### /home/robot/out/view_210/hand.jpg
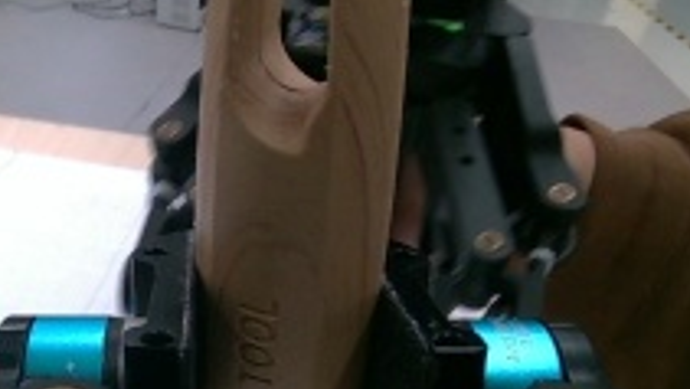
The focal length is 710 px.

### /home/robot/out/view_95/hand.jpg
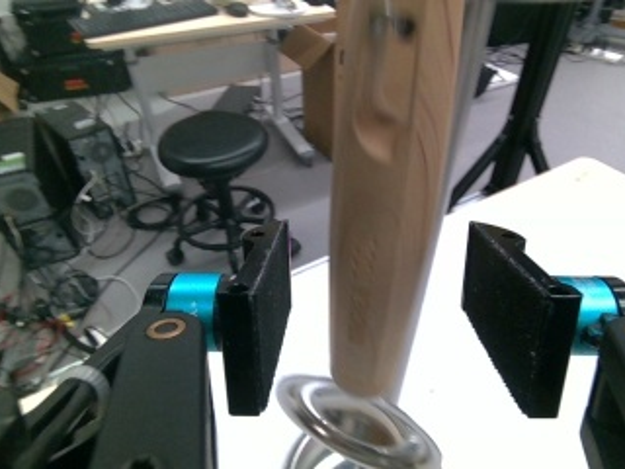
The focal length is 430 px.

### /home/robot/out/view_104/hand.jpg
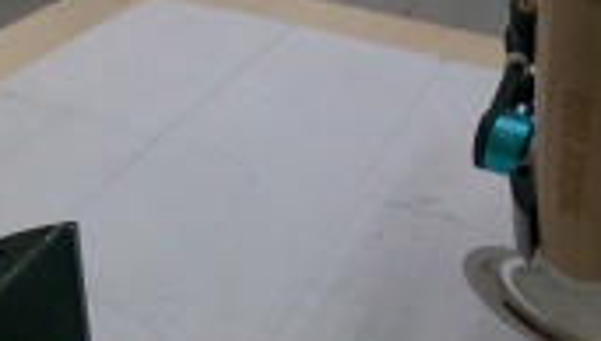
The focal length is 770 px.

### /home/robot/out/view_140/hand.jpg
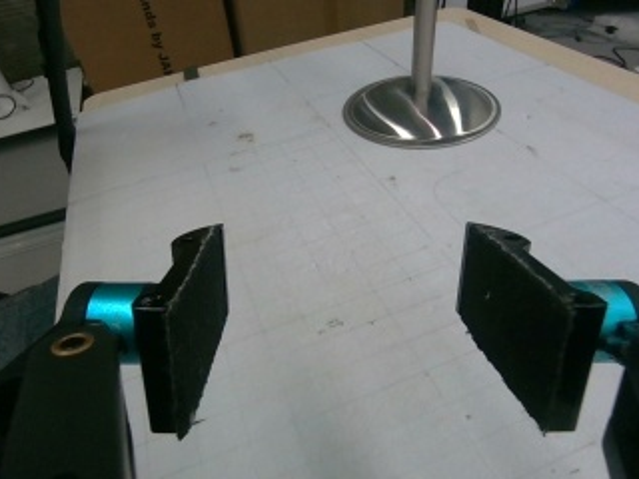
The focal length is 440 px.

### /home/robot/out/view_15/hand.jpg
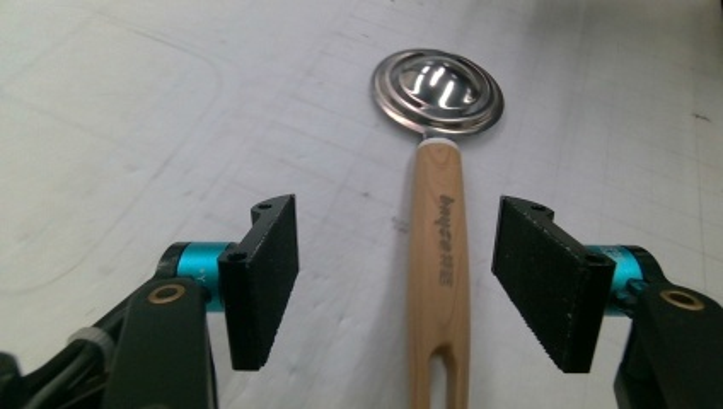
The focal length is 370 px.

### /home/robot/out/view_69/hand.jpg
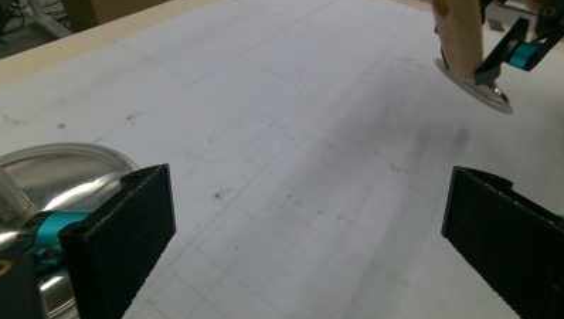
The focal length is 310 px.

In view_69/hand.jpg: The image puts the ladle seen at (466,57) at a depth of 7 inches.
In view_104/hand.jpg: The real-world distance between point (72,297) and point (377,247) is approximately 12 inches.
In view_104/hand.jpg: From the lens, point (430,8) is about 93 inches away.
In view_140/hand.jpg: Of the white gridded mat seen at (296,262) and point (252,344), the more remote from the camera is the white gridded mat seen at (296,262).
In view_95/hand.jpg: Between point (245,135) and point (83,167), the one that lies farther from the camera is point (83,167).
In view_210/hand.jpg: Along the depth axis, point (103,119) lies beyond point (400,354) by 81 inches.
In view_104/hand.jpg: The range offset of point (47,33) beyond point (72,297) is 21 inches.
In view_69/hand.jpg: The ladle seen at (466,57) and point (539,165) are 7 inches apart.
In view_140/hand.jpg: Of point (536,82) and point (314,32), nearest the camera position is point (536,82).
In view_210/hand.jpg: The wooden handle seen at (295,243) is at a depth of 3 inches.
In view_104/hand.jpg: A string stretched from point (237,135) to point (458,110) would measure 6 inches.
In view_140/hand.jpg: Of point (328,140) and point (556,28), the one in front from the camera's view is point (328,140).
